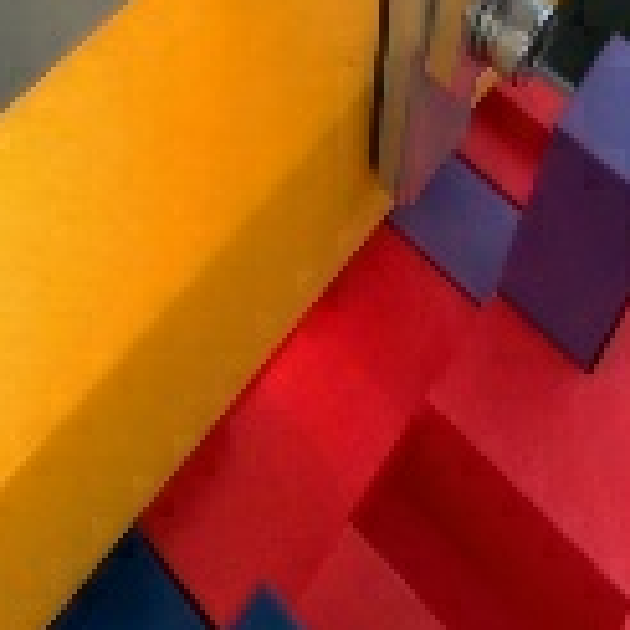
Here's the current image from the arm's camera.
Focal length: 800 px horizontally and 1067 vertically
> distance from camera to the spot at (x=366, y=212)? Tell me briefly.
It's about 14.2cm away.
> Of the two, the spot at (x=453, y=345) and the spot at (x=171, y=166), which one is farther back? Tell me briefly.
It's the spot at (x=453, y=345).
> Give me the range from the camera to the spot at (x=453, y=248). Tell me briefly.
Approximately 24.7cm.
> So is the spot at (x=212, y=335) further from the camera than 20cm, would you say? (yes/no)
no
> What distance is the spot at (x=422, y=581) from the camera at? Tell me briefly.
About 24.2cm from the camera.
